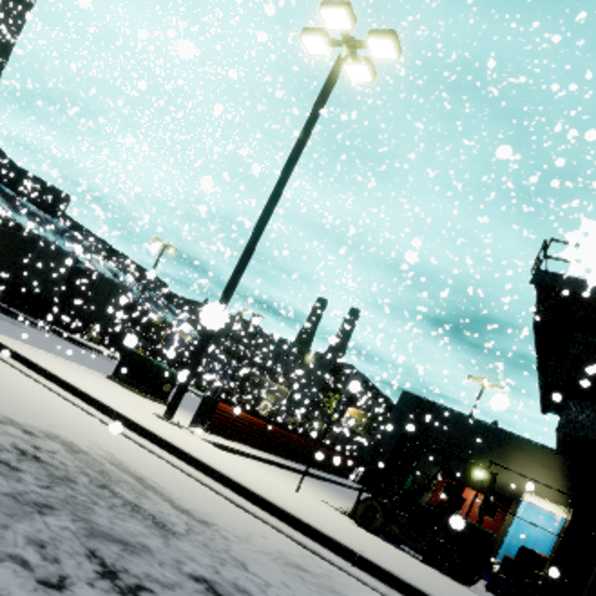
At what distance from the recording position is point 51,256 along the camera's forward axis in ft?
98.6

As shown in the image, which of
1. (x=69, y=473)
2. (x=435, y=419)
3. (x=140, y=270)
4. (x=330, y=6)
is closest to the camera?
(x=69, y=473)

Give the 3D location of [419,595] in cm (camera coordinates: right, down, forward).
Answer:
(152, 385, 743)

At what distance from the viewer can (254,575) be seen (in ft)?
17.3

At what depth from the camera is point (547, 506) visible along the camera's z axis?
22790 mm

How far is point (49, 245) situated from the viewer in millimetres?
29815

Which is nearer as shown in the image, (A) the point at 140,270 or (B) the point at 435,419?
(B) the point at 435,419

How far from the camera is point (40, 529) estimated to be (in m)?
3.72

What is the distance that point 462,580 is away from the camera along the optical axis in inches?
436

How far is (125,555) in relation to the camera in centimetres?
407

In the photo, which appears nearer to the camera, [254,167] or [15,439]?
[15,439]

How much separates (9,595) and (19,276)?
29522 millimetres

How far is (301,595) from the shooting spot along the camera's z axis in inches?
214

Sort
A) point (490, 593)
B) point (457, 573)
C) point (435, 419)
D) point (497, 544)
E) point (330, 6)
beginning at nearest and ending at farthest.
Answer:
point (457, 573) < point (490, 593) < point (330, 6) < point (497, 544) < point (435, 419)

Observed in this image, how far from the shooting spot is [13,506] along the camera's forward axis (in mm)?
3902

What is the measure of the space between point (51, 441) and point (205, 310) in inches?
192

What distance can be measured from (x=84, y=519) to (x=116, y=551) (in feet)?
1.74

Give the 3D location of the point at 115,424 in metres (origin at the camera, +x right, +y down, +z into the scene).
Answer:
(-1.51, 1.05, 4.51)

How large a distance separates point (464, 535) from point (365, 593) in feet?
14.1

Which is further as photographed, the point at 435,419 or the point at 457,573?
the point at 435,419

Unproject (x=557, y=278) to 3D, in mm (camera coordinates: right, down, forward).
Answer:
(6614, -391, 16621)

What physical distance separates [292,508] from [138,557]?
189 inches

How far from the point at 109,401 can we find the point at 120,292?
2563 centimetres
